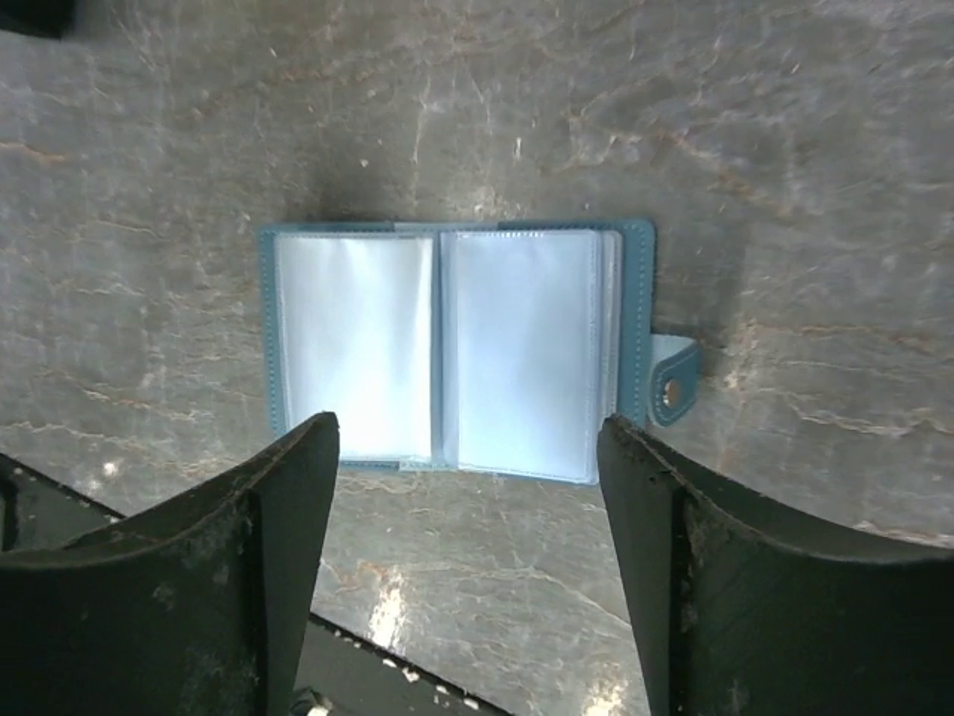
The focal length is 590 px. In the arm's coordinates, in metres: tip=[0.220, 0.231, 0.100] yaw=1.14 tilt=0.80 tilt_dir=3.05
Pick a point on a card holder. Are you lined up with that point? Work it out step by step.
Card holder: pixel (446, 346)
Where the gripper would land if lowered vertically: (534, 378)
Gap right in the picture ≈ -0.036 m
Gap up in the picture ≈ 0.011 m
Picture right, in the arm's axes = (cos(yaw), sin(yaw)) = (cos(1.14), sin(1.14)) = (0.418, 0.909)
Picture up, in the arm's axes = (-sin(yaw), cos(yaw)) = (-0.909, 0.418)
Move = gap right * picture right + gap up * picture up = -0.036 * (0.418, 0.909) + 0.011 * (-0.909, 0.418) = (-0.025, -0.028) m
Target = tip + move = (0.220, 0.231) + (-0.025, -0.028) = (0.195, 0.203) m
Length of the move = sqrt((-0.025)^2 + (-0.028)^2) = 0.038 m
Lined up (within 0.02 m)? 0.038 >= 0.02, so no
